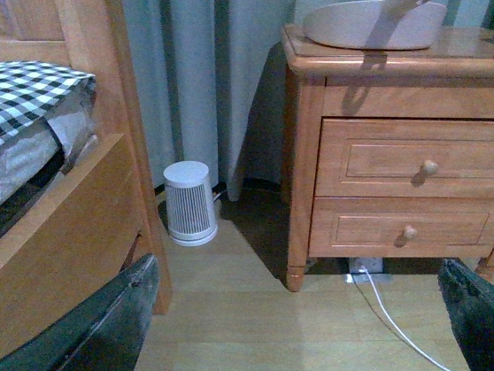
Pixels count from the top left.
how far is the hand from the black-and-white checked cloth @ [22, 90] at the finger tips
0.399 metres.
